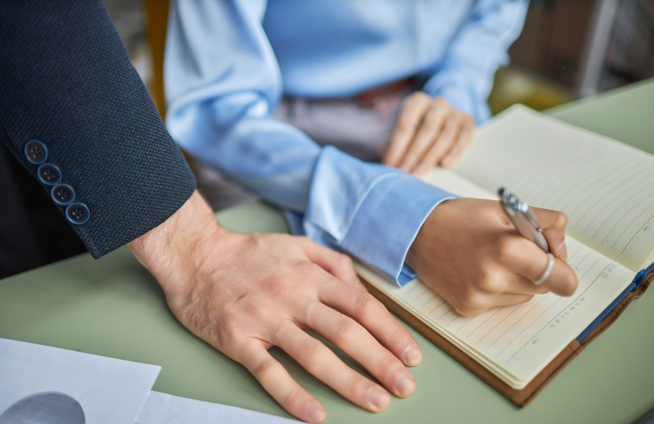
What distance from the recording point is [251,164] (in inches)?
25.2

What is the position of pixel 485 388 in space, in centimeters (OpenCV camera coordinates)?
(14, 16, 35)

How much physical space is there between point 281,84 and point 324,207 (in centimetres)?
42

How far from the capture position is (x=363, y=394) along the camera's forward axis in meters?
0.34

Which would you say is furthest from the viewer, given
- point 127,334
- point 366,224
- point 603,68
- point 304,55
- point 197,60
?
point 603,68

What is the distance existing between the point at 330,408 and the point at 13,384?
0.90 feet

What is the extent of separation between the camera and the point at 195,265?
443 mm

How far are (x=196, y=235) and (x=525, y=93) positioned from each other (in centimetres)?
124

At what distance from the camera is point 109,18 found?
39 centimetres

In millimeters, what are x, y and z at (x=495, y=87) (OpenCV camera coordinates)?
(571, -424, 1352)

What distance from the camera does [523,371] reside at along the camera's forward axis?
34 cm

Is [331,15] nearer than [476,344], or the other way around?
[476,344]

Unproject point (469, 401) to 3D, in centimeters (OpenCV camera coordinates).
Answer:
(12, 16, 35)

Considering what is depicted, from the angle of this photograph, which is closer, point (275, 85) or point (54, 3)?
point (54, 3)

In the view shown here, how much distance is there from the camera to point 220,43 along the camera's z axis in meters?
0.68

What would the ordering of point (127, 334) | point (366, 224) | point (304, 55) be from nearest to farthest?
point (127, 334) < point (366, 224) < point (304, 55)

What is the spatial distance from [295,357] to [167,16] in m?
1.01

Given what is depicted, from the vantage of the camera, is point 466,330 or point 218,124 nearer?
point 466,330

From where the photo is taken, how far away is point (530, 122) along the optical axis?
70 centimetres

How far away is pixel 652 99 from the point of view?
81cm

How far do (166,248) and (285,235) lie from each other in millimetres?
136

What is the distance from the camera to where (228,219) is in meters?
0.57

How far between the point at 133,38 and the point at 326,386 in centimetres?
287
